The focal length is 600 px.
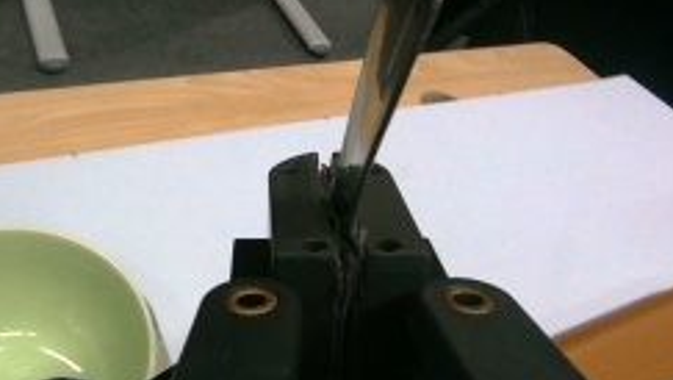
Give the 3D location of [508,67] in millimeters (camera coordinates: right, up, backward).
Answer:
(184, 133, -677)

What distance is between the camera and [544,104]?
611 mm

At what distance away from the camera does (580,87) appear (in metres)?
0.660

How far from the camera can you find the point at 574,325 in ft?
1.333

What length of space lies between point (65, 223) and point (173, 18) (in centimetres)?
144.4

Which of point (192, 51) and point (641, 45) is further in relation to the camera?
point (192, 51)

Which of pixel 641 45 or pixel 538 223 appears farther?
pixel 641 45

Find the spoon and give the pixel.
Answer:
[394,31]

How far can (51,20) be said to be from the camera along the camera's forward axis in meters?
1.426

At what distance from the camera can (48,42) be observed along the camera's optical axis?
1368mm

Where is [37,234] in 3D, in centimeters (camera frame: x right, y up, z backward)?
(-13.2, -2.0, -25.2)

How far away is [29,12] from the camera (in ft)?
4.675

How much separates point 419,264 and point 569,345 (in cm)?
34.0

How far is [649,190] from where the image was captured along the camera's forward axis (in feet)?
1.817

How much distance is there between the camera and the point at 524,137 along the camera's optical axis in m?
0.556

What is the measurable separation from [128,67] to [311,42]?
0.529 m

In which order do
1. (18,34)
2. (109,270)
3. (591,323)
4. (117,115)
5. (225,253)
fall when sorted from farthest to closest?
(18,34) > (117,115) > (591,323) > (225,253) > (109,270)

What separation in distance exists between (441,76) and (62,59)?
105.9 cm
